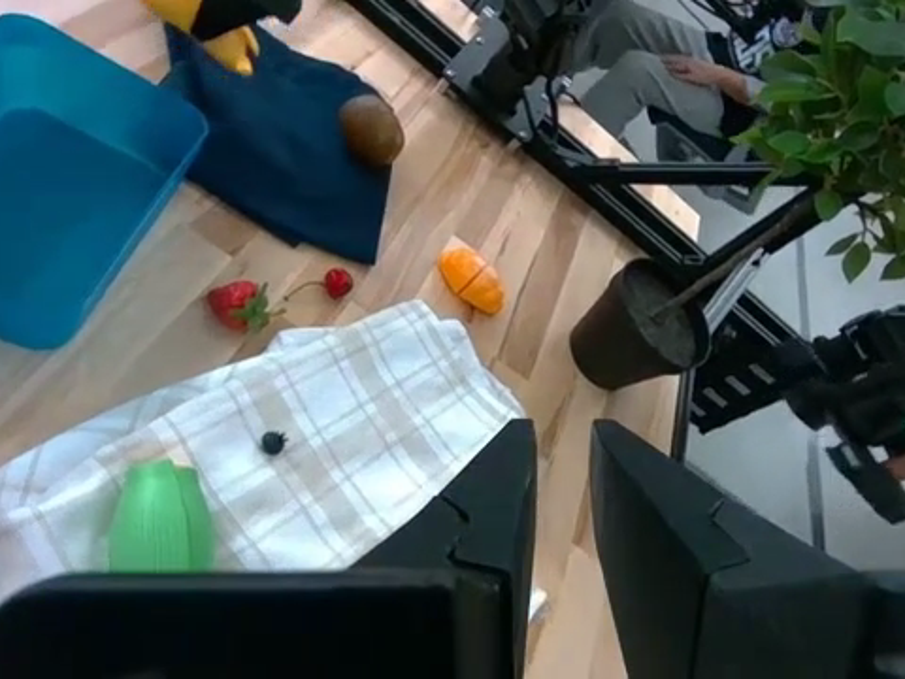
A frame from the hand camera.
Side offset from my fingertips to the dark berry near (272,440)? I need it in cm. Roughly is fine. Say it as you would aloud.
Left by sixteen centimetres

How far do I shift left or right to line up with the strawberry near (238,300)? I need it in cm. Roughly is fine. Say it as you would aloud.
Left by twenty centimetres

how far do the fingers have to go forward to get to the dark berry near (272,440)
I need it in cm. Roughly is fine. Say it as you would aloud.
Twenty-four centimetres

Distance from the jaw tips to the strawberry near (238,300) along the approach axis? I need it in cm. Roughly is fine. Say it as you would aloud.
Thirty centimetres

